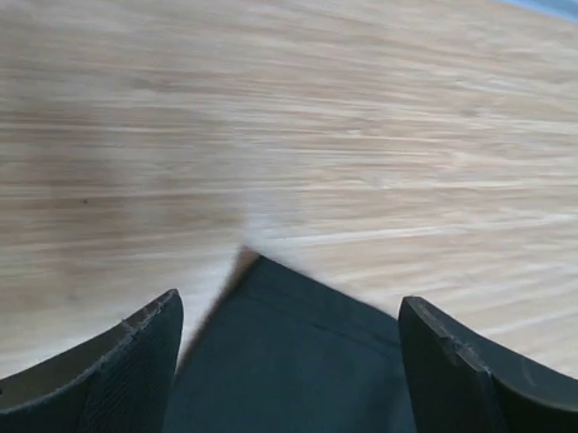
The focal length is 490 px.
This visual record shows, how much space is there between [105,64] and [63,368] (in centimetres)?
10.3

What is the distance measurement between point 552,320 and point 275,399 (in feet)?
0.658

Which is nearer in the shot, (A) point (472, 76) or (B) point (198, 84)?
(B) point (198, 84)

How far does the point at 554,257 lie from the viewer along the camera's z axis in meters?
0.294

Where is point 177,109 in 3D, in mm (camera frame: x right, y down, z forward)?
(-38, -36, 168)

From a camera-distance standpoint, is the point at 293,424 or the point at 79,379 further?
the point at 293,424

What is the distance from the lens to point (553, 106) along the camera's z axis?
268 millimetres

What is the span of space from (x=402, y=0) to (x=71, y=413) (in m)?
0.196

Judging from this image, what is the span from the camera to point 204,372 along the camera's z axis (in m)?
0.187

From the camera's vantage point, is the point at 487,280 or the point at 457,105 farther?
the point at 487,280

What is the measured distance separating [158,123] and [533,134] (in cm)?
20.2

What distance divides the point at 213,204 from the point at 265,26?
0.066 meters

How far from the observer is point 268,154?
187 millimetres

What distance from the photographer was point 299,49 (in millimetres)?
187

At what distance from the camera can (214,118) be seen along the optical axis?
0.574 ft

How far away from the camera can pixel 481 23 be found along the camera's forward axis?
0.757ft

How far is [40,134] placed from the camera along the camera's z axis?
0.490ft

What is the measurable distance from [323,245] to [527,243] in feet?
0.463

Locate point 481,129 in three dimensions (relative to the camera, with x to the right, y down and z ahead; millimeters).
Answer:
(95, -43, 242)

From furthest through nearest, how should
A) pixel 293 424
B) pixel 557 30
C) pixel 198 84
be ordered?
pixel 557 30 > pixel 293 424 > pixel 198 84

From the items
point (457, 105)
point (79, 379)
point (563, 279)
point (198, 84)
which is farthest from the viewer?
point (563, 279)

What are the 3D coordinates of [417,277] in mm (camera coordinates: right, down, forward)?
(63, 30, 238)

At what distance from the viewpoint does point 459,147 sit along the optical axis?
23.7cm
